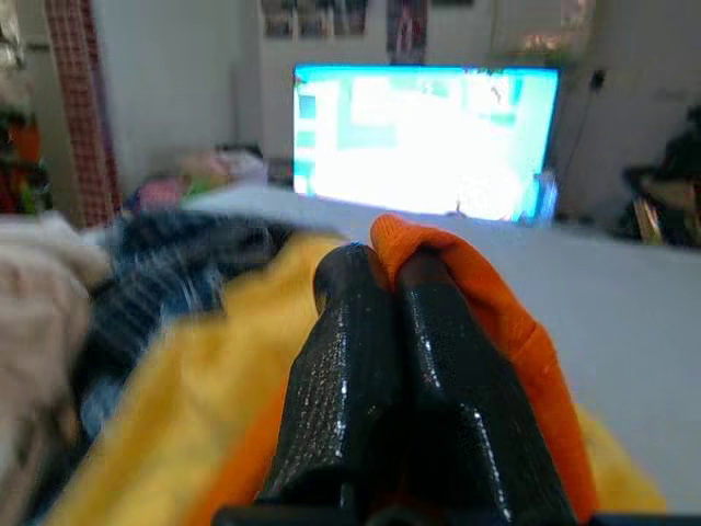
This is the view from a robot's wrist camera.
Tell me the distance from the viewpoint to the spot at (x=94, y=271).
Somewhere near 0.240 m.

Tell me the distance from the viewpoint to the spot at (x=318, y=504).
Somewhere near 0.060 m.

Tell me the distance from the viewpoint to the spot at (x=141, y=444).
Somewhere near 0.145 m.

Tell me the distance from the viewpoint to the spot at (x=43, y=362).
Somewhere near 0.208 m.

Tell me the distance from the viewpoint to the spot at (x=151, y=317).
Somewhere near 0.225 m.

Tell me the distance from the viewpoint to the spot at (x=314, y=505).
Somewhere near 0.060 m.

